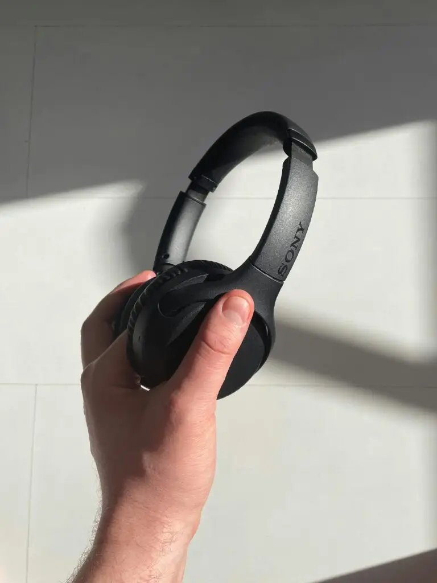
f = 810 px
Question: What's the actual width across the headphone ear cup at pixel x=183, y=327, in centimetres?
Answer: 8.2 cm

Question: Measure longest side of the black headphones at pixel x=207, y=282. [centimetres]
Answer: 17.9 cm

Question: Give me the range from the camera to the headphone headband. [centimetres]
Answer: 47.7 cm

